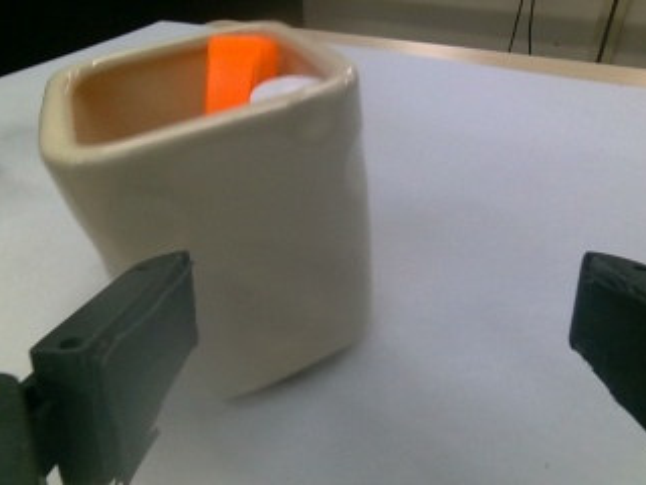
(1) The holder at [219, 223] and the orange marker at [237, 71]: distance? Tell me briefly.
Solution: Best guess: 2.5 in.
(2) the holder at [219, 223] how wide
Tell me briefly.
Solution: That'd be about 2.9 in.
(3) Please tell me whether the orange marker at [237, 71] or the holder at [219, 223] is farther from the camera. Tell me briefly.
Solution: The orange marker is further.
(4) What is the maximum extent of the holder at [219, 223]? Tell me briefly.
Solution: I make the holder at [219, 223] about 5.0 in.
